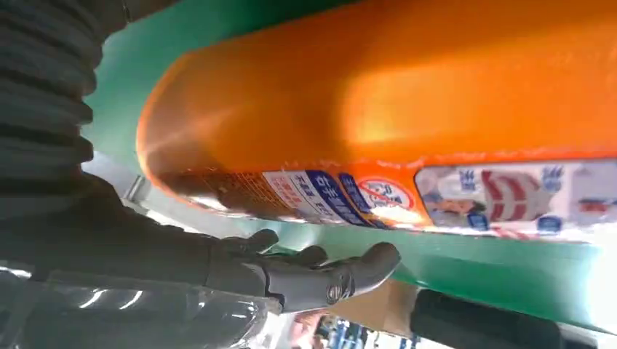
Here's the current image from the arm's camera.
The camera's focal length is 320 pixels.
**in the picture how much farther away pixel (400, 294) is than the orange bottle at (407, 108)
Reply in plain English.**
The depth gap between the orange bottle at (407, 108) and the farther pixel (400, 294) is 0.588 meters.

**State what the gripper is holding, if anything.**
Nothing that can be clearly seen

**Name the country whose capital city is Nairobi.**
Nairobi is the capital of Kenya.

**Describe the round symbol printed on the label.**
It is a red circle with a diagonal line through it, like a prohibition sign.

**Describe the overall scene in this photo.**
A large, glossy orange object with printed labels runs across the view in front of a green surface. A dark robotic hand with jointed fingers and a ribbed sleeve reaches in from the left. The background at the bottom is cluttered, with a brown patch and a black object.

